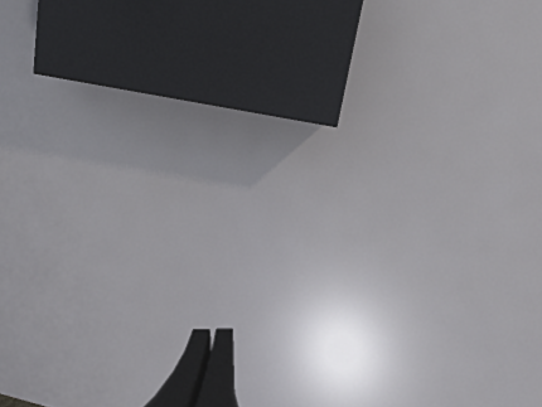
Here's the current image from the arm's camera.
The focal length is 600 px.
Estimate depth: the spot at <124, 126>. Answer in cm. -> 22.4 cm
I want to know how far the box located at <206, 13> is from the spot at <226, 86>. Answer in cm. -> 2.3 cm
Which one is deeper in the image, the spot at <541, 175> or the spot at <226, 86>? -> The spot at <541, 175>
